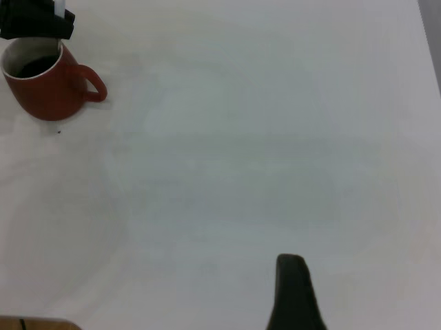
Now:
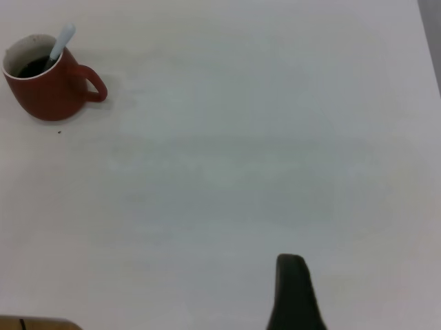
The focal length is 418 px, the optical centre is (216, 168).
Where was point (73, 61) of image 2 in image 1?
[73, 61]
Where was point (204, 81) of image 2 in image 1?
[205, 80]
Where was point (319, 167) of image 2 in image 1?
[319, 167]
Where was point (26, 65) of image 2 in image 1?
[26, 65]
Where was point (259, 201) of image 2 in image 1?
[259, 201]
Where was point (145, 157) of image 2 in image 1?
[144, 156]
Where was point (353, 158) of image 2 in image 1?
[354, 158]
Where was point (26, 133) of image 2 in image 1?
[26, 132]
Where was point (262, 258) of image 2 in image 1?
[263, 258]
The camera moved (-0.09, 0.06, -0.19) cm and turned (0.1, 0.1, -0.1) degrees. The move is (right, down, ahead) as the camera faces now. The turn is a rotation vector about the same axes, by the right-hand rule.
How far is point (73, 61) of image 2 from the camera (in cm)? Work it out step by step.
Same point in image 1: (73, 61)
Lens distortion: small
Without the rotation = (73, 61) rotated by (-0.1, -0.1, 0.1) degrees = (72, 61)
Shift in x = 72 - 73 = -1 px, too small to triangulate
Depth ≈ 54.8 cm
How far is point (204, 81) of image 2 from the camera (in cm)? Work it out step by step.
Same point in image 1: (205, 80)
Lens distortion: small
Without the rotation = (205, 80) rotated by (-0.1, -0.1, 0.1) degrees = (204, 81)
Shift in x = 204 - 204 = 0 px, too small to triangulate
Depth ≈ 60.2 cm
